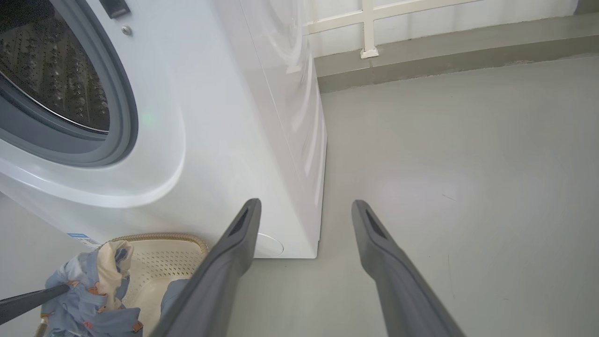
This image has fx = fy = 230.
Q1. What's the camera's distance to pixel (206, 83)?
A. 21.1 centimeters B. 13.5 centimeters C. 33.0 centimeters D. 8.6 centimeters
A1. A

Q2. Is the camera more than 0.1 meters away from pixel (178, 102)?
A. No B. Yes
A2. B

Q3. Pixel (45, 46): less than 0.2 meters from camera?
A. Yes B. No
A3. B

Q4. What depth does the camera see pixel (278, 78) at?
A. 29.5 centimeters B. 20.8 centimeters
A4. A

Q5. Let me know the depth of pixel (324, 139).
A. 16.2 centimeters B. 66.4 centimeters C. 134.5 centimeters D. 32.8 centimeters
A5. B

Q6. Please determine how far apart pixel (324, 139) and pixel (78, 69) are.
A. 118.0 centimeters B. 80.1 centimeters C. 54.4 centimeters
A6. C

